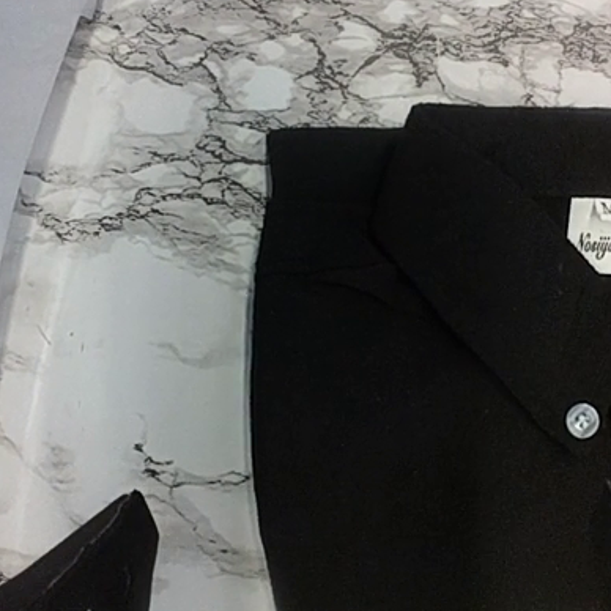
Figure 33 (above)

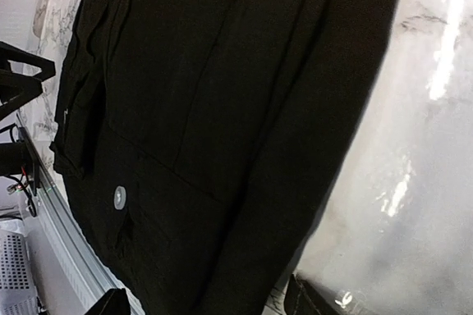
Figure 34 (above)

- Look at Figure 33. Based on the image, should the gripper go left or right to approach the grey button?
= right
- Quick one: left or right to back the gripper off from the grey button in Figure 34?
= right
